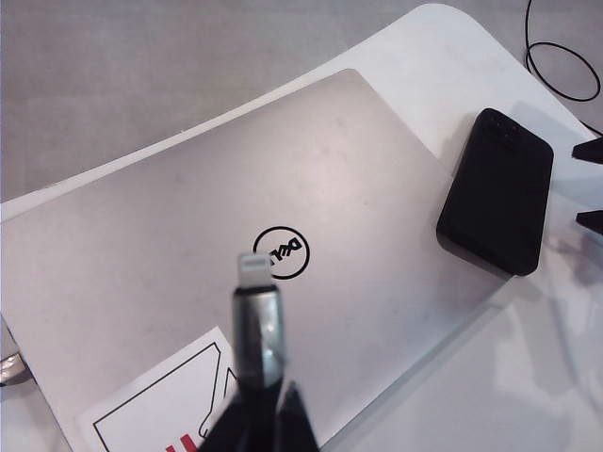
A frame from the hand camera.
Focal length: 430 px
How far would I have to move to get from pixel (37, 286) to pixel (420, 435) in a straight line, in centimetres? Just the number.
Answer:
26.2
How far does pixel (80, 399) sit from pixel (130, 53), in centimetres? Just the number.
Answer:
122.8
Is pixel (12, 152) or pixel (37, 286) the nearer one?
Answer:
pixel (37, 286)
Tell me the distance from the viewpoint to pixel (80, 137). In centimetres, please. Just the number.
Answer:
109.8
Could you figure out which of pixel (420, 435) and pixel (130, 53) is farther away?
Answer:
pixel (130, 53)
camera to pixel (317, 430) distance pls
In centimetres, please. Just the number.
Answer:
25.8
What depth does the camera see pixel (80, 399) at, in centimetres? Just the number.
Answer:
24.1
